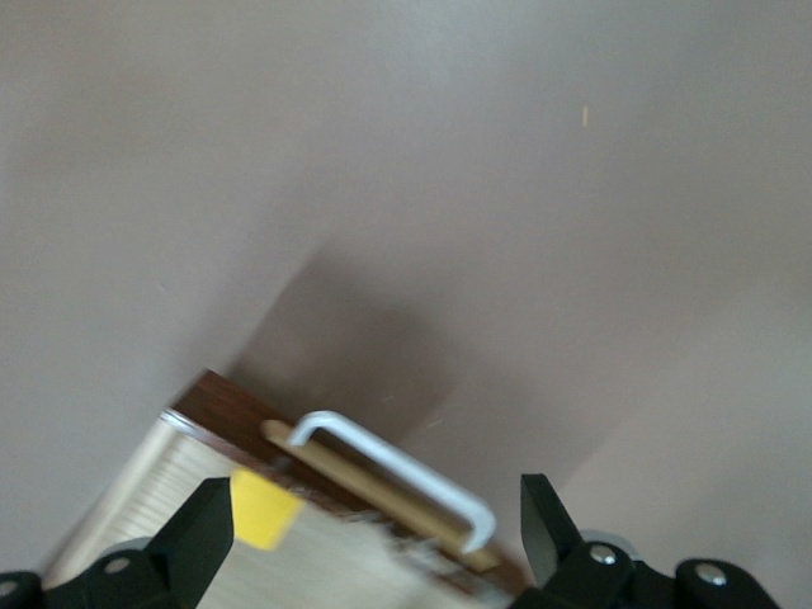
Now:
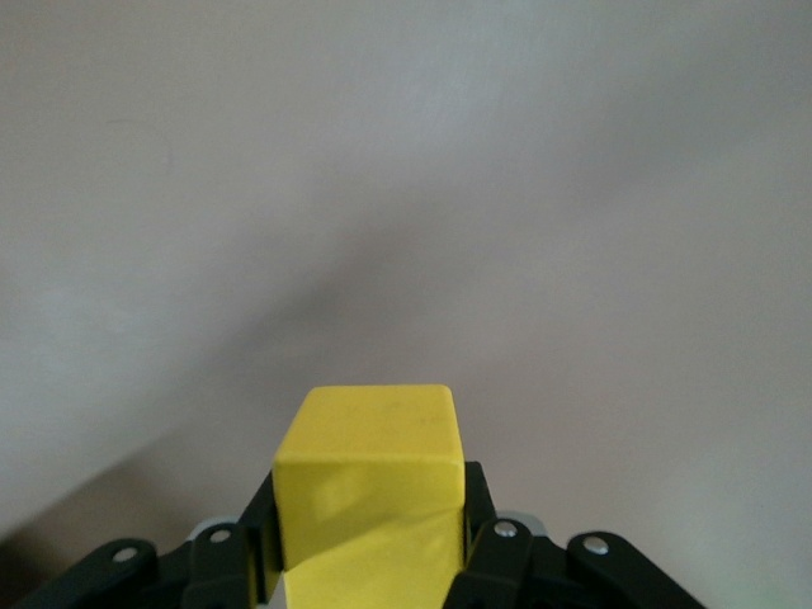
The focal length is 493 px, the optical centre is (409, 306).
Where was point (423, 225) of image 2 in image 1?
out of view
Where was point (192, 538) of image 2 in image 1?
on the gripper
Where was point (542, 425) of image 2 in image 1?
[737, 47]
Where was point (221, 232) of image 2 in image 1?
out of view
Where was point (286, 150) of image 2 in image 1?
out of view
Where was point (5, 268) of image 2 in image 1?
[152, 73]
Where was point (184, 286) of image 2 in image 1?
[323, 23]
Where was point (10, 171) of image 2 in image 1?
out of view
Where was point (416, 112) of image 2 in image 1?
out of view
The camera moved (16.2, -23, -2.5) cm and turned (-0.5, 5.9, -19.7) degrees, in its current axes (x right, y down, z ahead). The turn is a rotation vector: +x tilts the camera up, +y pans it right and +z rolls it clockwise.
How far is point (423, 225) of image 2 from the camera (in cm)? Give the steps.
Same point in image 1: out of view, so can't triangulate
Depth by eye ≈ 39.6 cm
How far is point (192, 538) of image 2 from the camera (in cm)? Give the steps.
Same point in image 1: it moves with the camera, so can't triangulate
Depth by eye ≈ 11.7 cm
